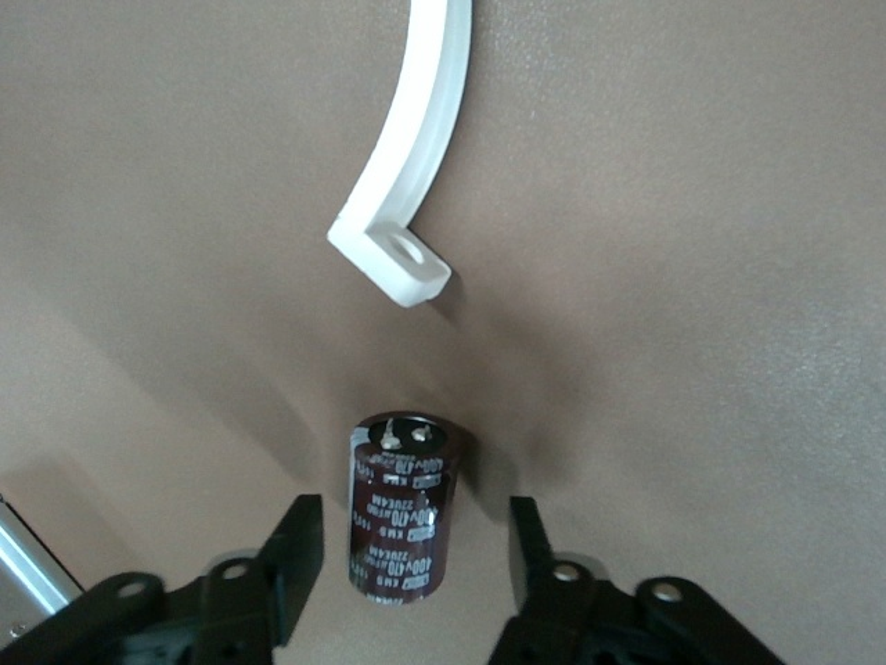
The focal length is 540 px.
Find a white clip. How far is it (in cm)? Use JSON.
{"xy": [370, 234], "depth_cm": 12.2}
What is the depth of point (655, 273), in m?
0.13
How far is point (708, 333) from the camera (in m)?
0.14
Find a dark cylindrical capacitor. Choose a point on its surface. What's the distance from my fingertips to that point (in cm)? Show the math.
Where the fingertips would meet: pixel (413, 541), depth ≈ 16.4 cm
Dark cylindrical capacitor: pixel (404, 450), depth ≈ 14.3 cm
Ahead = object depth − fingertip depth = 14.3 − 16.4 = -2.1 cm
Right of the fingertips ≈ -0.1 cm
Down from the fingertips ≈ -3.2 cm
Distance = √(ahead² + right² + down²) = √((-2.1)² + (-0.1)² + (-3.2)²) = 3.8 cm
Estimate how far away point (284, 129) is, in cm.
14.2
